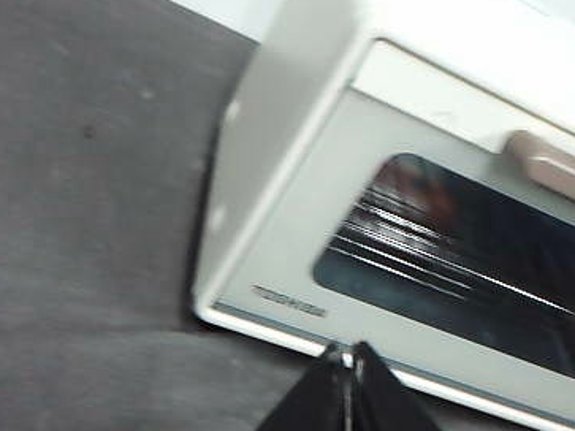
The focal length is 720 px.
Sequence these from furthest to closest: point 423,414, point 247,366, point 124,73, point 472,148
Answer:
point 124,73
point 247,366
point 472,148
point 423,414

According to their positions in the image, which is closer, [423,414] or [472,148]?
[423,414]

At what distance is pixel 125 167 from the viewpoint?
1.553 feet

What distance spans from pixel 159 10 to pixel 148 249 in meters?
0.325

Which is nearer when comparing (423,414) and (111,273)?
(423,414)

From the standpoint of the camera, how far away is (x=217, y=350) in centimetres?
39.2

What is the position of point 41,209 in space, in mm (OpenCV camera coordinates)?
(-134, -3, 411)

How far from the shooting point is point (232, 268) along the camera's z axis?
0.349 meters

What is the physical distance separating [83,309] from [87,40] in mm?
276

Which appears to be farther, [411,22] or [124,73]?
[124,73]

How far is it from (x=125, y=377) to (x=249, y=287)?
0.071 metres

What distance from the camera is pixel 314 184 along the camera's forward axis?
0.319 metres

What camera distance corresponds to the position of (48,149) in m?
0.453

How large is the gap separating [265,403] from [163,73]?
0.310m

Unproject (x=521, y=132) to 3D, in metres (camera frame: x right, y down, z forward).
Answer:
(0.100, -0.036, 0.299)

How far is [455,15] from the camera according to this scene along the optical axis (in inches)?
13.14

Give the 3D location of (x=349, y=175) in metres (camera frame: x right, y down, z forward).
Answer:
(0.027, -0.018, 0.316)

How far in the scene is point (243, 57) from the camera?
2.238 feet

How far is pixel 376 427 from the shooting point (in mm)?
93

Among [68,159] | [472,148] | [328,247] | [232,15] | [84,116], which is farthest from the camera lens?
[232,15]

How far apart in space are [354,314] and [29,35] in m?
0.331

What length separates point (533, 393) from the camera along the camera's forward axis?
41.1cm

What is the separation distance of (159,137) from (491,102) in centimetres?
28.5
